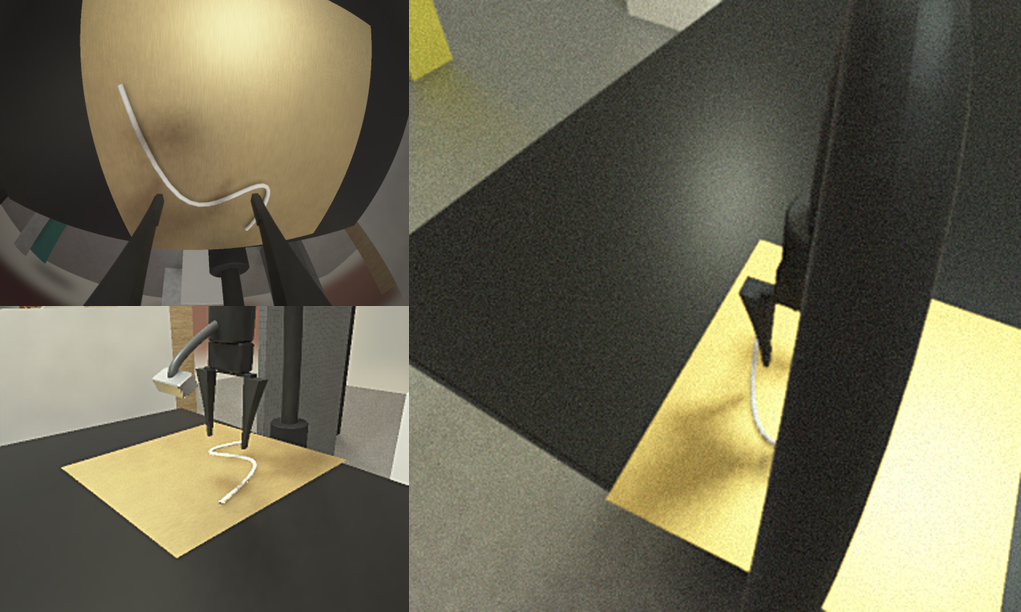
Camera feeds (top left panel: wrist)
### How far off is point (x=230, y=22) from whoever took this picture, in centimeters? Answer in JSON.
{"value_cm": 12.3}

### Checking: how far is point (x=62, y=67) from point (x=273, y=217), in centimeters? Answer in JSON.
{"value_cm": 36.9}

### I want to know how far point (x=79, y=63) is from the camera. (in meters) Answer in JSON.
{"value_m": 0.130}

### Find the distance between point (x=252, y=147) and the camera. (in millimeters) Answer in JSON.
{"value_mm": 185}

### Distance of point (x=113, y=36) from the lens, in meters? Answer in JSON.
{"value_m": 0.122}

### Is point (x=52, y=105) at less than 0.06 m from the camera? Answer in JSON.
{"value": false}

